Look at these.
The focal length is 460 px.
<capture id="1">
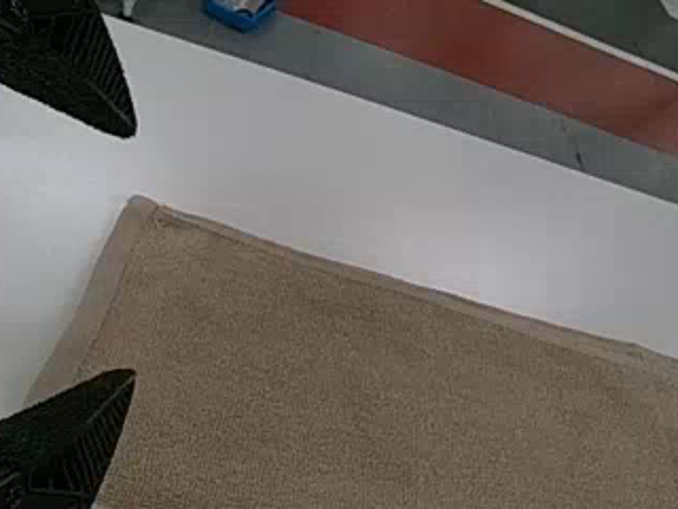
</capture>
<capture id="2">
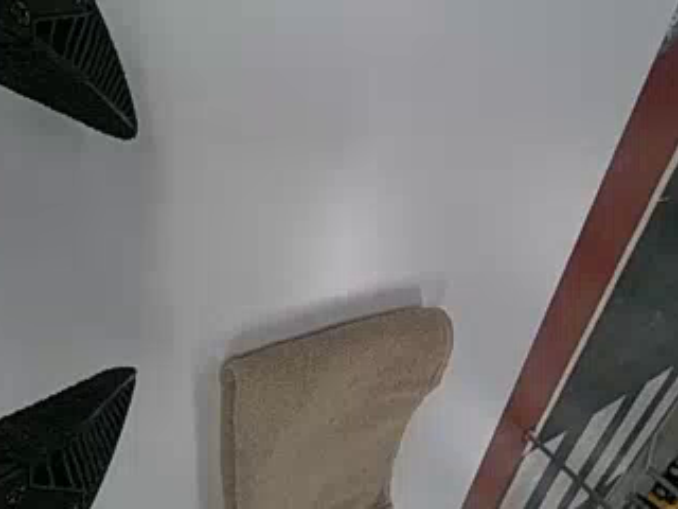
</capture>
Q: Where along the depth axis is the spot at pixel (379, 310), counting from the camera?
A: 34.9 centimetres, roughly.
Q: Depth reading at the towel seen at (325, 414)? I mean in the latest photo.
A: Looks like 32.8 centimetres.
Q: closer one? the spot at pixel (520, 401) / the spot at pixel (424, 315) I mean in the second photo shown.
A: Pretty sure it's the spot at pixel (424, 315).
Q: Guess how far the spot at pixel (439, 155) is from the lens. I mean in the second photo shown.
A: Close to 30.5 centimetres.
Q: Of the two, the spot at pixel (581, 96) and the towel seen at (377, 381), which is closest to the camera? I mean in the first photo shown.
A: Should be the towel seen at (377, 381).
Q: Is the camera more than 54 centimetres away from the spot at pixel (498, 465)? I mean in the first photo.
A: No
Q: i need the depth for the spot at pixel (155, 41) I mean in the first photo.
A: Maybe 36.8 centimetres.
